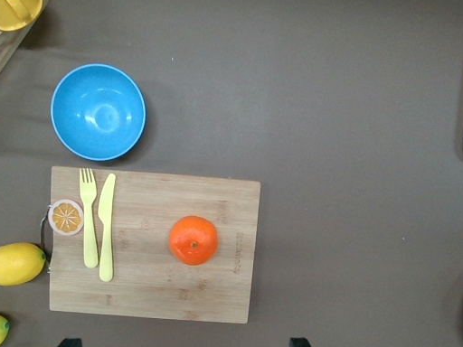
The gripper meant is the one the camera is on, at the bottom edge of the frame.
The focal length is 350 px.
| lateral correction for the cutting board @ column 153, row 286 | left |
| the orange @ column 193, row 240 fingertip range (cm) | 34 |
| the cutting board @ column 153, row 286 approach depth from the fingertips (cm) | 40 |
